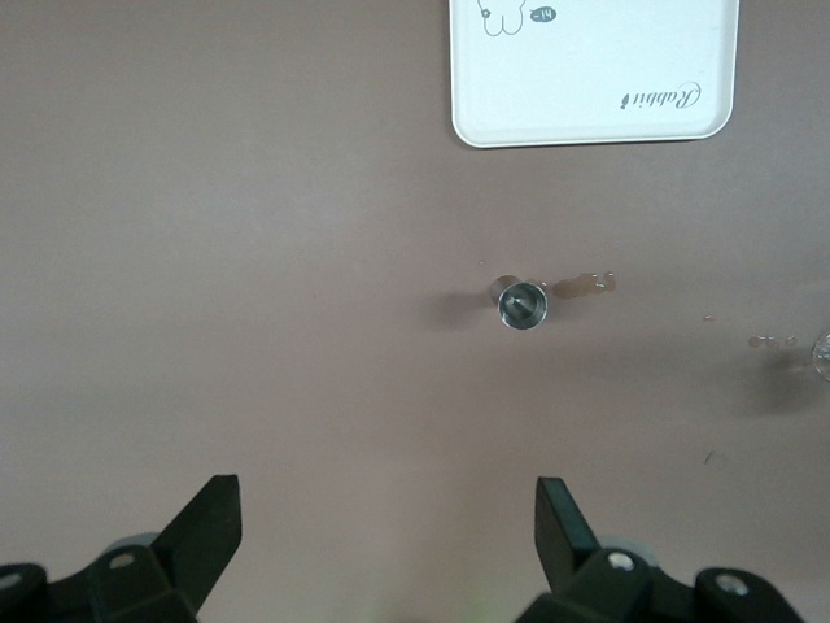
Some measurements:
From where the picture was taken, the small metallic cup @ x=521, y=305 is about 0.501m away.
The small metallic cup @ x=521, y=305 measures 0.052m across.
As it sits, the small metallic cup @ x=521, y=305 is 0.107m tall.
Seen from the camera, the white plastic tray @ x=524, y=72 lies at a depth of 0.560m.
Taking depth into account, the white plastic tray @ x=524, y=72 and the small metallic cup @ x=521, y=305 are 0.270m apart.
